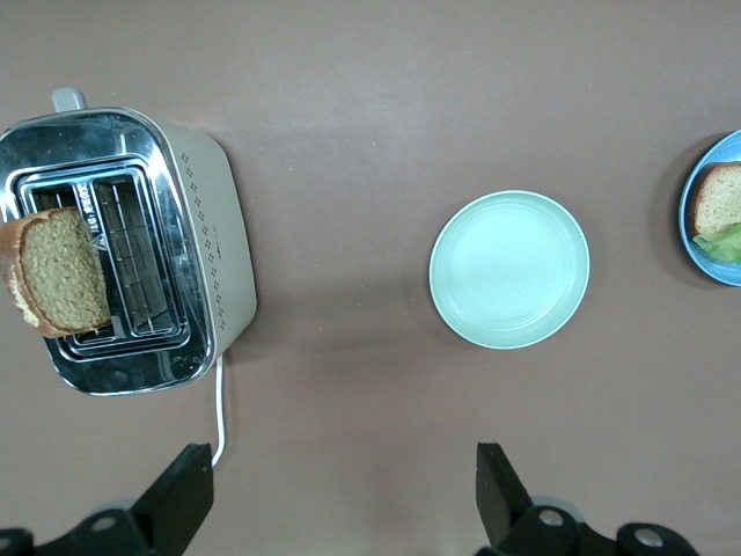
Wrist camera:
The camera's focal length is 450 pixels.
The real-world width of the mint-green plate at (511, 255) is close to 20 centimeters.
Checking the slice at (50, 263) against the mint-green plate at (511, 255), the one with less depth is the slice.
Of the toaster at (147, 182) and the blue plate at (711, 266), the one nearer the lens is the toaster.
The straight-line distance between the blue plate at (711, 266) and the slice at (50, 263) is 72 centimeters.
